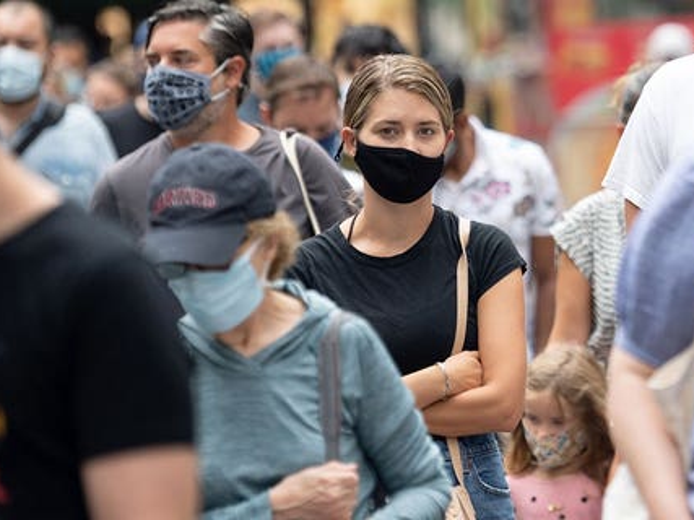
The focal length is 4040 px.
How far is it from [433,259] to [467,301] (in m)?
0.17

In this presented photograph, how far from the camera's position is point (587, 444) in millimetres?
13049

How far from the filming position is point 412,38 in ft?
136

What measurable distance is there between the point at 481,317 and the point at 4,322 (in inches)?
193

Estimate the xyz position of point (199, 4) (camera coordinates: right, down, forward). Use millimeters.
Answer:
(-546, -945, 14927)

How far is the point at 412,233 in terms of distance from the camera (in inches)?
440

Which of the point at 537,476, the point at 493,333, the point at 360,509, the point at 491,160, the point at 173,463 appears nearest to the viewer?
the point at 173,463

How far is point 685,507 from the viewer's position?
7206mm

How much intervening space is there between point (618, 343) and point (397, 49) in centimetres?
1182

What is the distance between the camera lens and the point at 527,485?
506 inches

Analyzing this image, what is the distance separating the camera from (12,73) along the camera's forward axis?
18748mm

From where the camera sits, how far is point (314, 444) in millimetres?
8477

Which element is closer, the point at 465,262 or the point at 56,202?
the point at 56,202

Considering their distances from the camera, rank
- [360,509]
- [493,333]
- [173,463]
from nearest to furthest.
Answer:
[173,463] → [360,509] → [493,333]

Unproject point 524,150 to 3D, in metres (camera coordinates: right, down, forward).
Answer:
(0.76, -0.47, 17.26)

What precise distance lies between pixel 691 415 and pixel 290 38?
15.0m

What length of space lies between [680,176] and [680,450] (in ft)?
1.63

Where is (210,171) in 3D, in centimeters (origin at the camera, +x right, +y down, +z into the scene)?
(-28, -18, 841)

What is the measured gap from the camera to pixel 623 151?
11057 millimetres

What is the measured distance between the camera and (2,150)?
642 centimetres

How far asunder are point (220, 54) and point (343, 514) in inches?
248

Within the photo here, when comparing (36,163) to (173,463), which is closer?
(173,463)

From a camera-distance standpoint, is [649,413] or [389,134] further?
[389,134]
